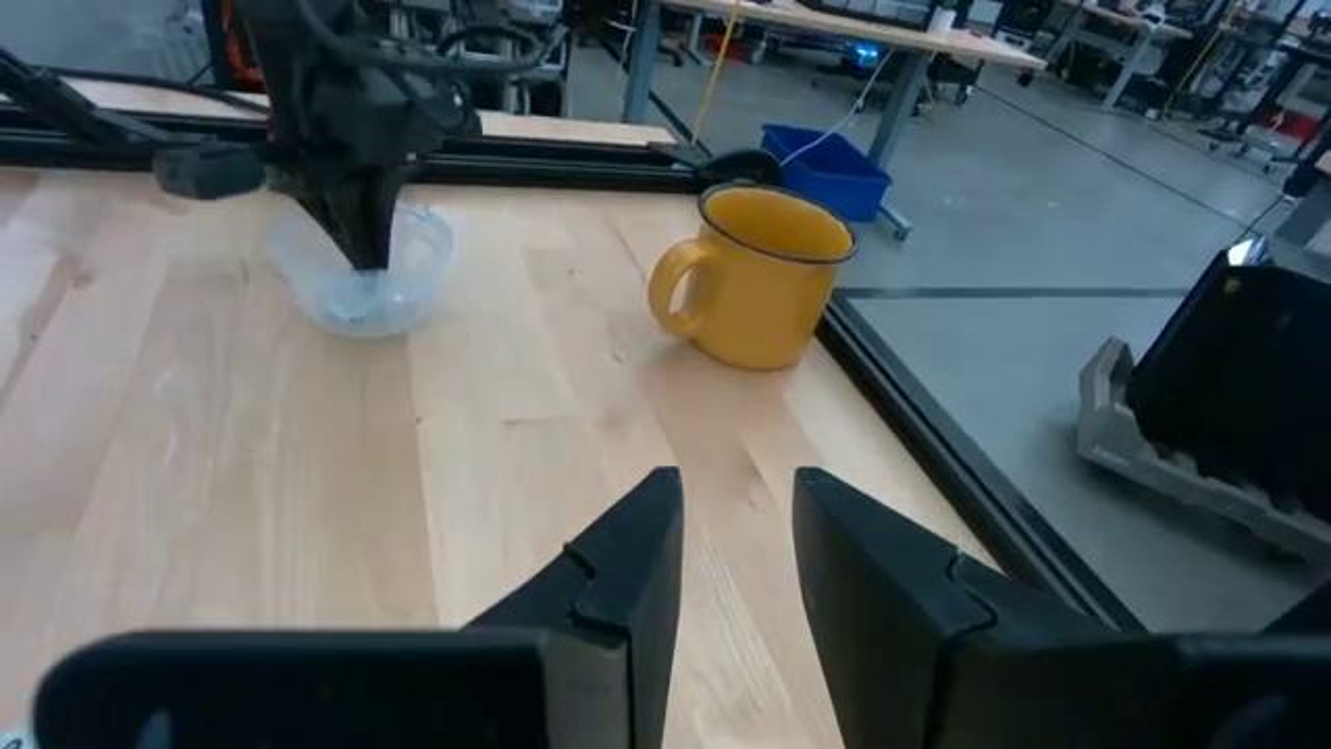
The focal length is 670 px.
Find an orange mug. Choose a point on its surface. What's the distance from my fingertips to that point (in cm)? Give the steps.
Where the fingertips would meet: at (734, 491), depth ≈ 10.9 cm
Orange mug: at (728, 259), depth ≈ 42.4 cm
Forward = object depth - fingertip depth = 42.4 - 10.9 = 31.5 cm
Right of the fingertips ≈ 2.7 cm
Down from the fingertips ≈ -9.3 cm
Distance = √(forward² + right² + down²) = √(31.5² + 2.7² + (-9.3)²) = 33.0 cm
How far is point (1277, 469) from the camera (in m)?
1.780
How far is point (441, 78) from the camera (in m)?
0.360
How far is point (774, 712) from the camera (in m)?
0.289
